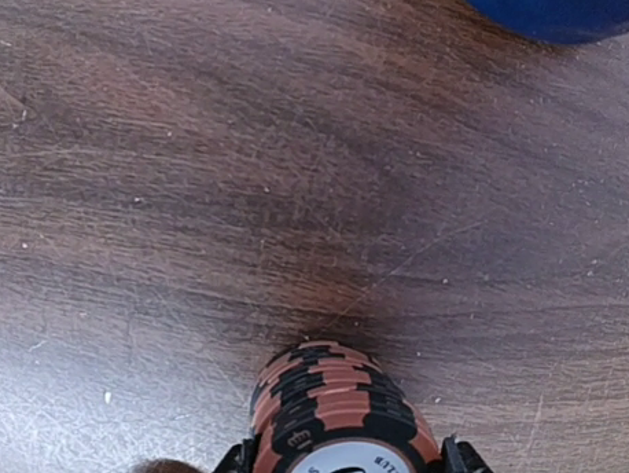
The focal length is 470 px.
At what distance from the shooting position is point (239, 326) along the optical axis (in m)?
0.12

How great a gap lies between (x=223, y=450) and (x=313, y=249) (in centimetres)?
6.5

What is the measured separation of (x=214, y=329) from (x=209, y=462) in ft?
0.14

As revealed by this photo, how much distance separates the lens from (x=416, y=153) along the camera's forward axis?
11.7 cm

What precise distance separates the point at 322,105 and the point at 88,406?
10.9 centimetres

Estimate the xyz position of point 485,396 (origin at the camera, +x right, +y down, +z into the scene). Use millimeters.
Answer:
(50, 48, 126)

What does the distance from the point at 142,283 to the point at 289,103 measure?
6.1 cm

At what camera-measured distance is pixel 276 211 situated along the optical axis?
11.8 cm

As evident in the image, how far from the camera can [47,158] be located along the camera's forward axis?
114 millimetres

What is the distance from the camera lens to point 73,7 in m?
0.11

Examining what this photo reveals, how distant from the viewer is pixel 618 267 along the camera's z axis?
12.4cm

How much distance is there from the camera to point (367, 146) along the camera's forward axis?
0.12 meters

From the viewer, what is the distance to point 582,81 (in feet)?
0.38

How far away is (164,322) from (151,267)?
15 mm

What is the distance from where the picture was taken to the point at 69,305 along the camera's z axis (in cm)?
11.8

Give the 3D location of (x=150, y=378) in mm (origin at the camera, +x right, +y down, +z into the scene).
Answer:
(-46, 40, 121)

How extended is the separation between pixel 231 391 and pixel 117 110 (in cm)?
8.1

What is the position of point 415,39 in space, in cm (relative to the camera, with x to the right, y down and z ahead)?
(2.6, -5.2, 11.4)
